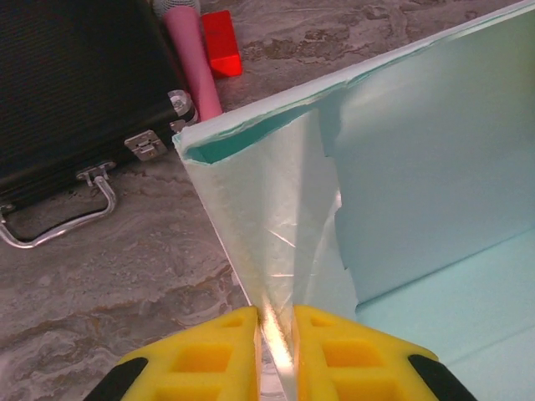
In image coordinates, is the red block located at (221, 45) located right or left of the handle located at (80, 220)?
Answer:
Right.
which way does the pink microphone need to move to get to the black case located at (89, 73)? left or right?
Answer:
Left.
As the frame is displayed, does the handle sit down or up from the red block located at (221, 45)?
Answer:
Down.
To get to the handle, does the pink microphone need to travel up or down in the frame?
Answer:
Down.
